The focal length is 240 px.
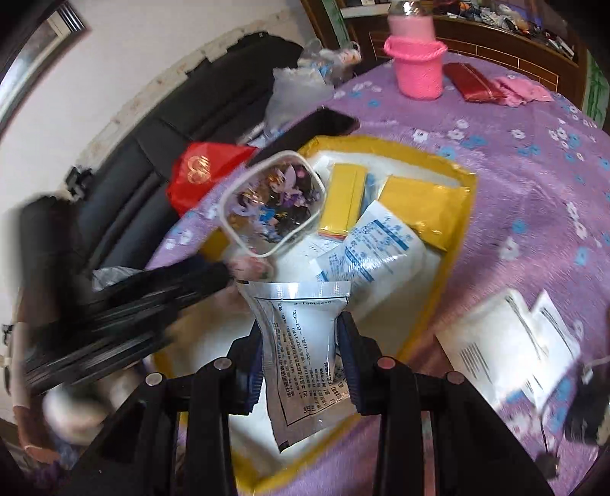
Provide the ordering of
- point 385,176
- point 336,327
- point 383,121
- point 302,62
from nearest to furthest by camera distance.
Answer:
point 336,327, point 385,176, point 383,121, point 302,62

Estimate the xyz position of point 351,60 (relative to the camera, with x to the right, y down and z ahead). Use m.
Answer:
(0.211, -0.888, 0.765)

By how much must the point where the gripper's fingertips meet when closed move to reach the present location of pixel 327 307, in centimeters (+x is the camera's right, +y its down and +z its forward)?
(1.0, -1.2, -1.6)

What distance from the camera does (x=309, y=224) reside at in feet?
0.718

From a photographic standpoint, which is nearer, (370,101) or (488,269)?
(488,269)

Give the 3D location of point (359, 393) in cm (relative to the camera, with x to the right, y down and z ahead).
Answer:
(1.9, 4.7, 6.9)

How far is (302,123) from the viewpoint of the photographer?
0.302 meters

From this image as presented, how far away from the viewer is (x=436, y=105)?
0.261m

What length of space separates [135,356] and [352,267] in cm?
14.9

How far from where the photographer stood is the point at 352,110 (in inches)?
11.79

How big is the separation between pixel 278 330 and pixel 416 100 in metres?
0.377

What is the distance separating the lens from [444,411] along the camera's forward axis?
5.4 cm

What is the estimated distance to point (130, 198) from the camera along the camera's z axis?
787 mm

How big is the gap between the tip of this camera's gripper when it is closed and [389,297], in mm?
72

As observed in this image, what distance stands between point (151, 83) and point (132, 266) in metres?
0.925

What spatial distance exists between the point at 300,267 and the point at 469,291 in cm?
14.4

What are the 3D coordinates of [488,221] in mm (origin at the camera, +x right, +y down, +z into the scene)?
(168, -32, 164)

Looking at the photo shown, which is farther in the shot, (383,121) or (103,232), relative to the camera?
(103,232)

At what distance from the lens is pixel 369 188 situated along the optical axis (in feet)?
0.669

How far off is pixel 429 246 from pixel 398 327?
0.065 m

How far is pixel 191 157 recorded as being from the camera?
77.2cm

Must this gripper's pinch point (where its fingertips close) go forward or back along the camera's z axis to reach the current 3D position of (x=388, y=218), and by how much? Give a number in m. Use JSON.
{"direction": "forward", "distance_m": 0.041}

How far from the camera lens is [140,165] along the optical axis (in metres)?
0.771

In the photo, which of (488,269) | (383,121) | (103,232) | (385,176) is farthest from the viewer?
(103,232)

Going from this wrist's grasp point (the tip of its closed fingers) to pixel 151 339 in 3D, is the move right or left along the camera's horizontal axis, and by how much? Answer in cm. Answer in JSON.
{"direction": "left", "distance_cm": 7.5}

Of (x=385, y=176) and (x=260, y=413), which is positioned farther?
(x=385, y=176)

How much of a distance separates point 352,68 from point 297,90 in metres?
0.378
